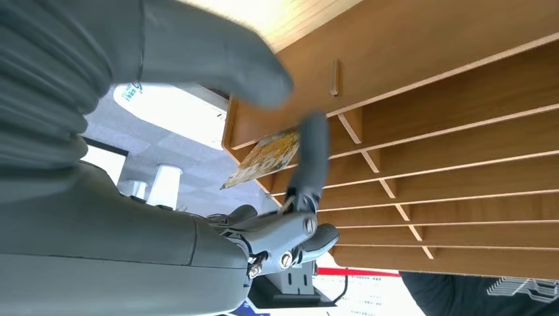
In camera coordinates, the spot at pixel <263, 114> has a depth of 21 cm.
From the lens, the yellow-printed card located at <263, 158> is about 18 cm away.
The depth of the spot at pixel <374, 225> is 23 cm.
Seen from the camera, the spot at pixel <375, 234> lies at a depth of 25 cm.
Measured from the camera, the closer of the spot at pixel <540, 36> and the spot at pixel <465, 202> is the spot at pixel <540, 36>.
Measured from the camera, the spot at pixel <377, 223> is 23 cm away.
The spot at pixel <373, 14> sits 16 cm from the camera.
